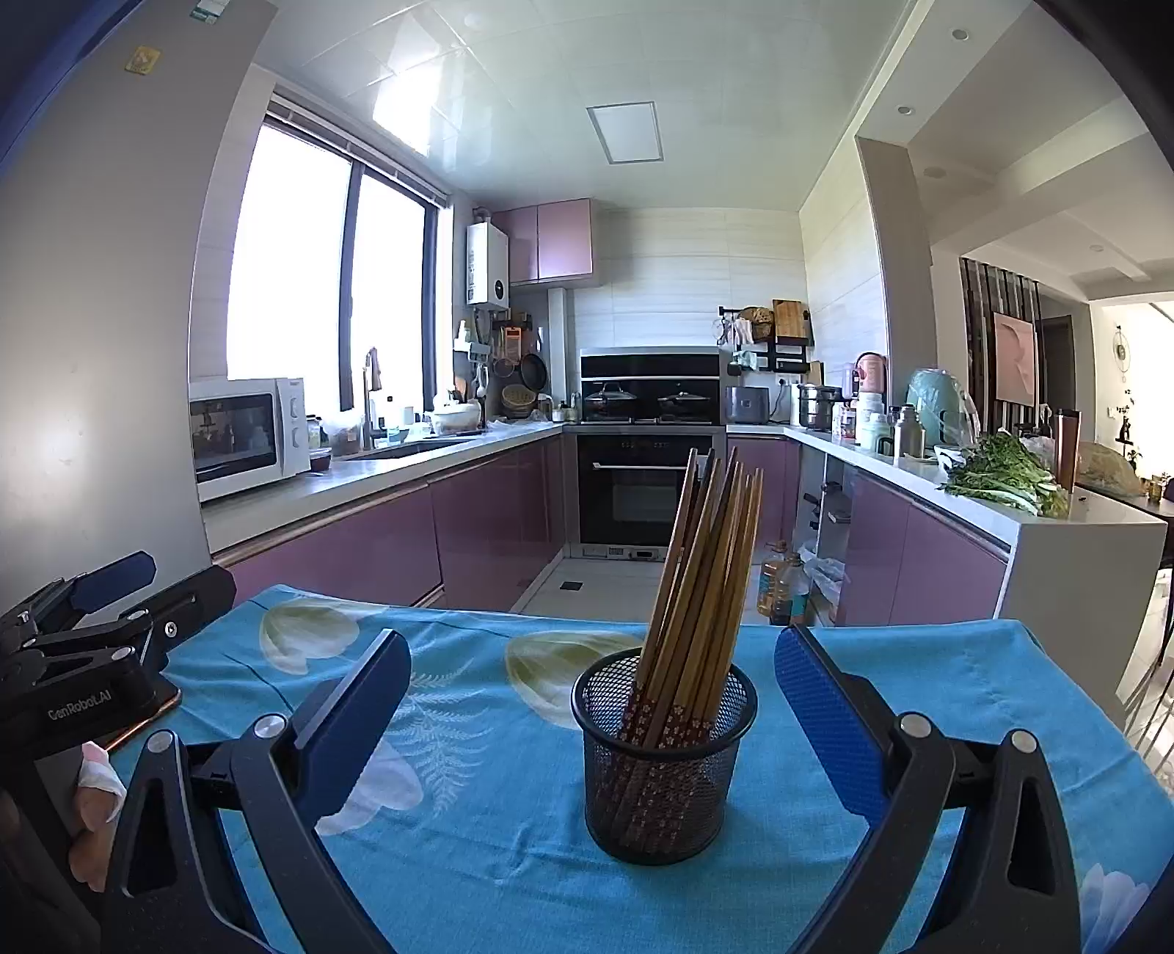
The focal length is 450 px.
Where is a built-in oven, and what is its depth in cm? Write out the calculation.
Location: (629, 475)
Edge pixels: (646, 559), (650, 425)
Apparent size = sqrt((650 - 646)^2 + (559 - 425)^2) = 134 px
Actual size: about 76.7 cm
Distance from the camera = focal length * actual size / apparent size = 450 * 76.7 / 134 = 257.6 cm
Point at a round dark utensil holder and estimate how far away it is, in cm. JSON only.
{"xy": [654, 803], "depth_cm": 17.6}
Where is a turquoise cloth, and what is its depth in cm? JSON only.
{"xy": [462, 842], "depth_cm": 19.8}
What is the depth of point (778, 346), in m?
2.612
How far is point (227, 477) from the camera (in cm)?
72.5
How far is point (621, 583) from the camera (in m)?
2.328
